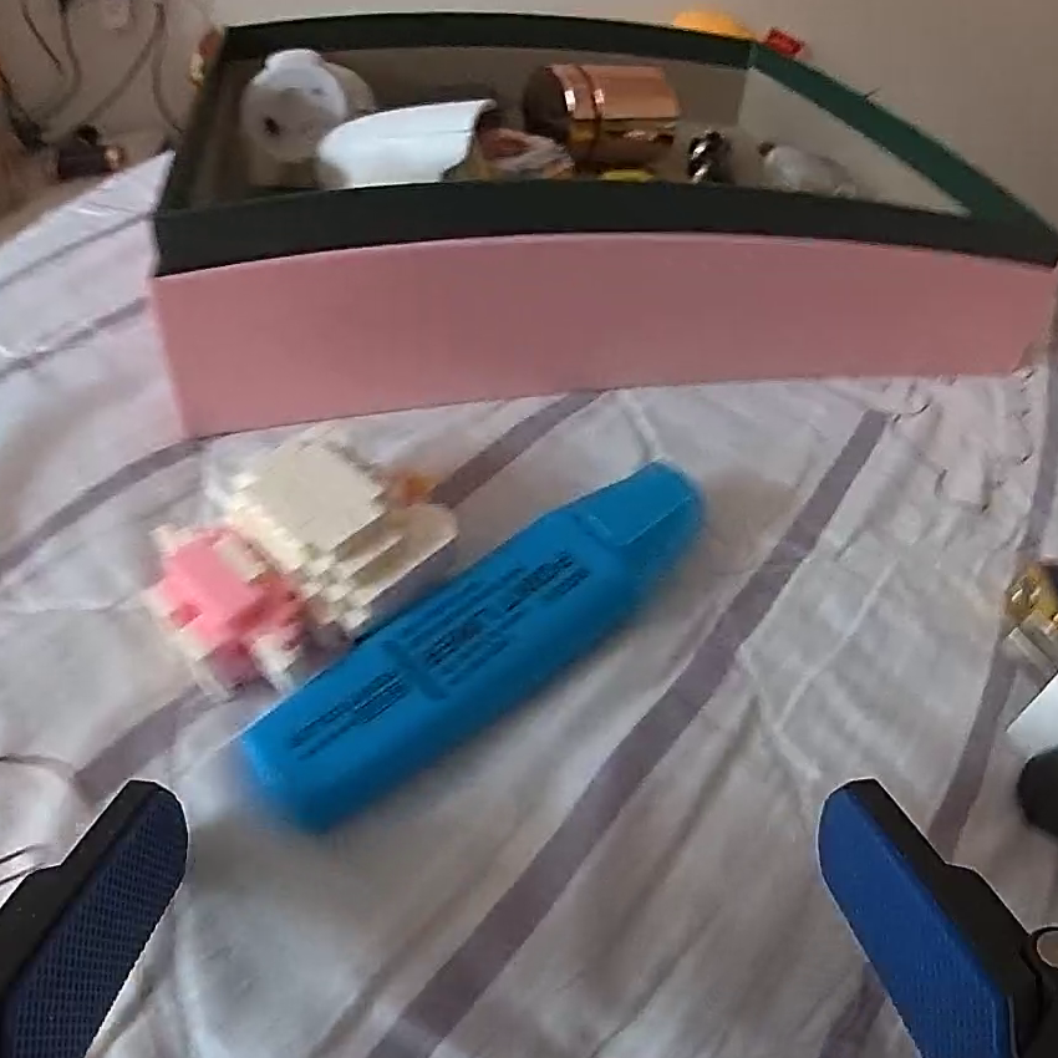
What's the camera depth reading for the pink box at (476, 318)?
a. 275mm b. 173mm
-> b. 173mm
Could you tell me the width of the blue marker at (489, 637)?
a. 11mm b. 24mm
-> b. 24mm
Depth reading at the blue marker at (489, 637)?
a. 131mm b. 229mm
-> a. 131mm
Measure the straight-line distance from the blue marker at (489, 637) to the pink box at (476, 318).
a. 82mm b. 132mm c. 215mm
-> a. 82mm
